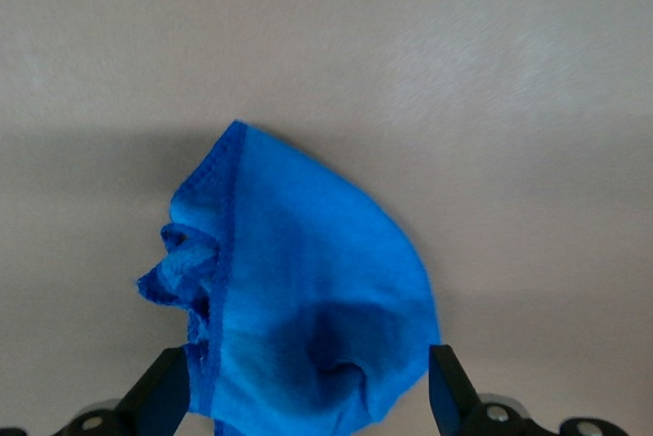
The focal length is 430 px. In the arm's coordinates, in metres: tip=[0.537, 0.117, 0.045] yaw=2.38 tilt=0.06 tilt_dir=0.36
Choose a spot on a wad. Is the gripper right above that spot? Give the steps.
Wad: at (301, 344)
Going straight down, the gripper lands at: (312, 329)
Error right in the picture ≈ -0.004 m
Error up in the picture ≈ -0.004 m
Picture right, in the arm's axes = (cos(yaw), sin(yaw)) = (cos(2.38), sin(2.38)) = (-0.724, 0.690)
Picture up, in the arm's axes = (-sin(yaw), cos(yaw)) = (-0.690, -0.724)
Move = error right * picture right + error up * picture up = -0.004 * (-0.724, 0.690) + (-0.004) * (-0.690, -0.724) = (0.006, 0.000) m
New position = tip + move = (0.537, 0.117) + (0.006, 0.000) = (0.543, 0.117) m
Distance to move = sqrt(0.006^2 + 0.000^2) = 0.006 m
Lined up (within 0.02 m)? 0.006 < 0.02, so yes
